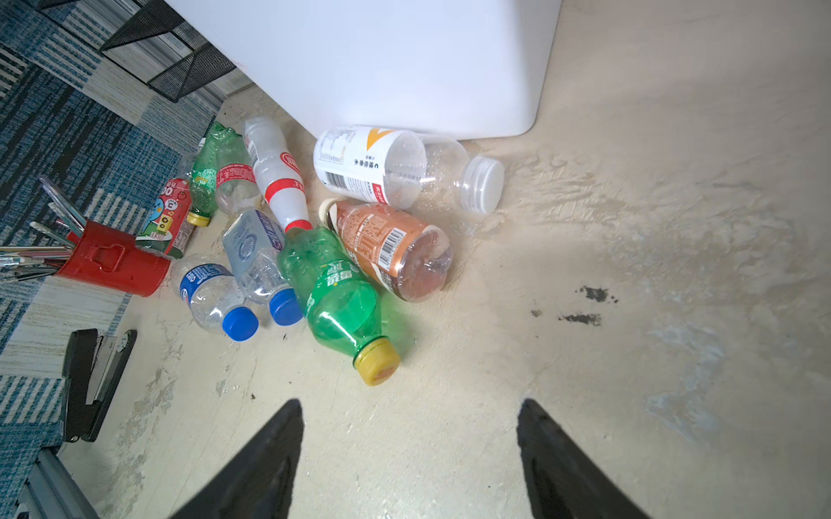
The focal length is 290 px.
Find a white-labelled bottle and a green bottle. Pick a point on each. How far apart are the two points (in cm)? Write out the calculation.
White-labelled bottle: at (278, 175), depth ≈ 35.8 cm
Green bottle: at (336, 293), depth ≈ 22.7 cm
Gap across the image ≈ 15.8 cm
Depth gap = 35.8 - 22.7 = 13.1 cm
Distance = √(gap across the image² + depth gap²) = √(15.8² + 13.1²) = 20.5 cm
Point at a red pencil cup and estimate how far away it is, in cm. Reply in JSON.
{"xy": [105, 262], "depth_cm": 45.0}
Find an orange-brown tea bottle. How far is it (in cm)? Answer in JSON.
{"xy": [402, 251], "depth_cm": 20.0}
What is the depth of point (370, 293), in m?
0.239
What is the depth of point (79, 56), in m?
0.534
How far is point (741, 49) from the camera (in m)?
0.204
